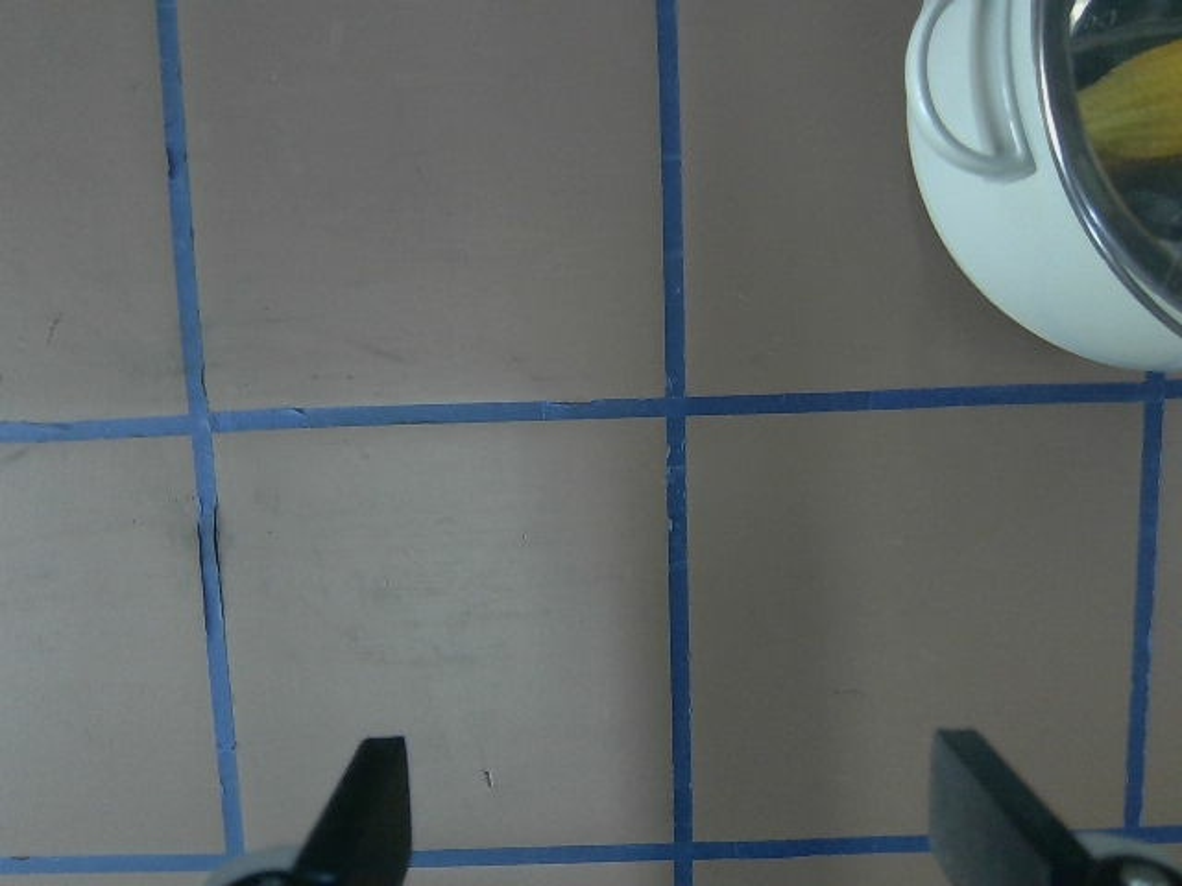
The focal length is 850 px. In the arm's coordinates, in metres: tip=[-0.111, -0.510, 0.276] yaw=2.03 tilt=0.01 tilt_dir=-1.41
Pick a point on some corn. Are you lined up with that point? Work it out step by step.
Corn: at (1131, 109)
Spot straight below the gripper: (628, 502)
Error right in the picture ≈ 0.192 m
Error up in the picture ≈ 0.168 m
Picture right, in the arm's axes = (cos(yaw), sin(yaw)) = (cos(2.03), sin(2.03)) = (-0.443, 0.896)
Picture up, in the arm's axes = (-sin(yaw), cos(yaw)) = (-0.896, -0.443)
Move = error right × picture right + error up × picture up = 0.192 × (-0.443, 0.896) + 0.168 × (-0.896, -0.443) = (-0.236, 0.098) m
New position = tip + move = (-0.111, -0.510) + (-0.236, 0.098) = (-0.347, -0.412) m
Distance to move = √((-0.236)² + 0.098²) = 0.256 m
Lined up (within 0.02 m)? 0.256 ≥ 0.02, so no
